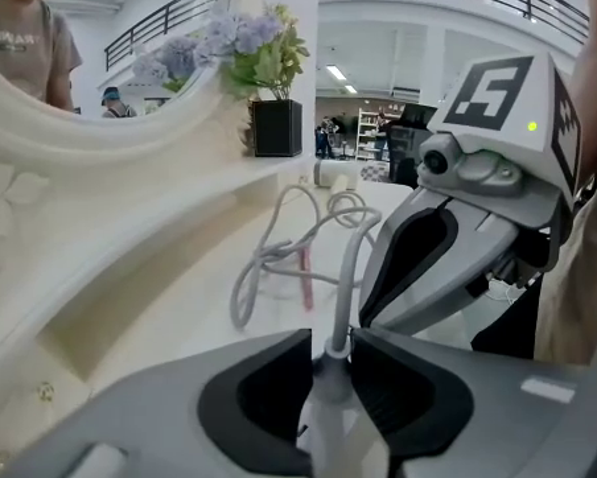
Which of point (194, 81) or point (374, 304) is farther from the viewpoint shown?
point (194, 81)

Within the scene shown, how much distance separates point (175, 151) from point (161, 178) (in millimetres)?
48

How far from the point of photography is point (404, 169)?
134.6cm

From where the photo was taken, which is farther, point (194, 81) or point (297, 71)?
point (297, 71)

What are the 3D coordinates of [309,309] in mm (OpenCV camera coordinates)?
(10, 69, 189)

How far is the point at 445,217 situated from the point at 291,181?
36.4 centimetres

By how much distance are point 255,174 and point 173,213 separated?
0.478 feet

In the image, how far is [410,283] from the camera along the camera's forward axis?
102 millimetres

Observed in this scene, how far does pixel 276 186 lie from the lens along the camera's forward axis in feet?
1.287

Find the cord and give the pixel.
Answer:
[293, 244]

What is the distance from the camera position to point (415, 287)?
9.8 cm

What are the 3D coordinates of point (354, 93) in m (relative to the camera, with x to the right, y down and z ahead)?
(1.165, -3.316, 3.741)

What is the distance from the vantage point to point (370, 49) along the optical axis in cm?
276.1

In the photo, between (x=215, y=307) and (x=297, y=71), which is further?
(x=297, y=71)

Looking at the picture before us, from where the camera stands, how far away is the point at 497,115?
6.0 centimetres

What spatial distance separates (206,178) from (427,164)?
29.3cm

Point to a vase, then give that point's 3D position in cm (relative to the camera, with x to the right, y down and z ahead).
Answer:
(276, 126), at (-5.2, -24.1, 39.5)

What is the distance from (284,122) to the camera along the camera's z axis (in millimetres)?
388

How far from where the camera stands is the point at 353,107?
3885 mm
